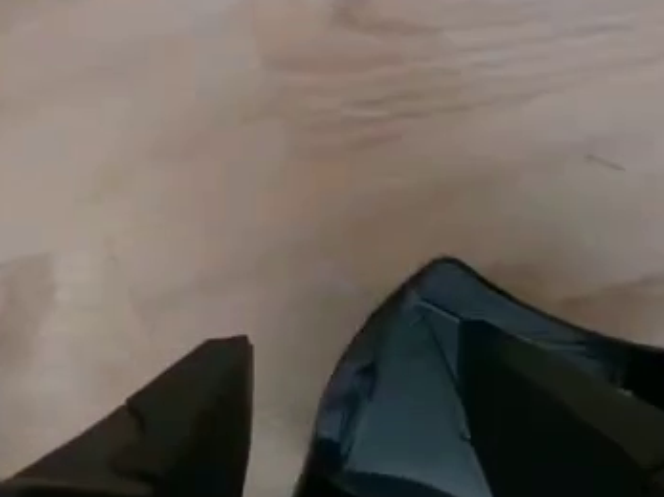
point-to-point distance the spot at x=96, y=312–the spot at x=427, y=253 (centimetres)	8.1
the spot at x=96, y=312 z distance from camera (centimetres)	14.9
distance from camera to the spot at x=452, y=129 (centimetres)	13.2
